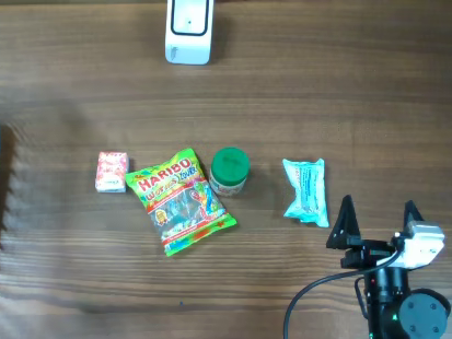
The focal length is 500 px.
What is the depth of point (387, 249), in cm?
67.7
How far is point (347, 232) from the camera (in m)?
0.68
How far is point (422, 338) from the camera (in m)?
0.57
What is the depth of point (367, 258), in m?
0.68
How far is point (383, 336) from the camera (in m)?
0.65
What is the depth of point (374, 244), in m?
0.68
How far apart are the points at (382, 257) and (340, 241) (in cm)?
5.7
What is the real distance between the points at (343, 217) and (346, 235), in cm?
6.0
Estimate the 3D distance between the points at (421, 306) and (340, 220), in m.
0.18
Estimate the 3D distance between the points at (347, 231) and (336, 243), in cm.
2.9
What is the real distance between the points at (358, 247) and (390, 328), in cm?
11.5
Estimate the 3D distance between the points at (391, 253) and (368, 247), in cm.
3.3
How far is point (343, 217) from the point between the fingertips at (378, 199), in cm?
6.1
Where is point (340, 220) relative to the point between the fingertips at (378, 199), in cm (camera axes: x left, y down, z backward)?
5.8, 3.0, 0.8
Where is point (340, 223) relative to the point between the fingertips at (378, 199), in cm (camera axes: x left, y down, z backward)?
5.8, 3.5, 0.8
